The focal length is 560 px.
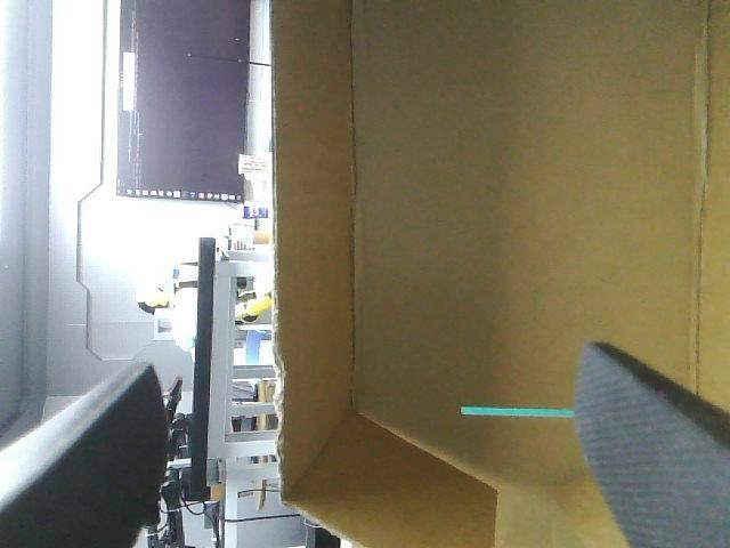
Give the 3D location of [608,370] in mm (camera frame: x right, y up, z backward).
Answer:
(46, -23, -105)

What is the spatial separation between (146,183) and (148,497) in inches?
185.83

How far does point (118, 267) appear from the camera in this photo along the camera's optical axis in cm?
449.8

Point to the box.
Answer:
(513, 206)

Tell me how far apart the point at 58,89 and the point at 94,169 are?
0.64 m

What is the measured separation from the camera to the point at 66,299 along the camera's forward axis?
444.5 centimetres

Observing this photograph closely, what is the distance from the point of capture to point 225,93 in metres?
4.62

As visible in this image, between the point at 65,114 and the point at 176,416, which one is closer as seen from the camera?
the point at 176,416

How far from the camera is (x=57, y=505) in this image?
0.08 meters

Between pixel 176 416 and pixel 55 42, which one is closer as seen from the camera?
pixel 176 416

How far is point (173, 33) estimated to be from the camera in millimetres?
4496

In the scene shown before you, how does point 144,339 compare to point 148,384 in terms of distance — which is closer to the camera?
point 148,384

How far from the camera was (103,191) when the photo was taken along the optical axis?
175.02 inches

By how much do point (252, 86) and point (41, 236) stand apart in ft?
6.61

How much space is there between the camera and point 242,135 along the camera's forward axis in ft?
15.32

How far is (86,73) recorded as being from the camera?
4.37 metres

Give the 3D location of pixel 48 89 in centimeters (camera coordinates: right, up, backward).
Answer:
(-235.8, 118.4, -431.0)

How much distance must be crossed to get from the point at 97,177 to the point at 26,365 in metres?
1.54
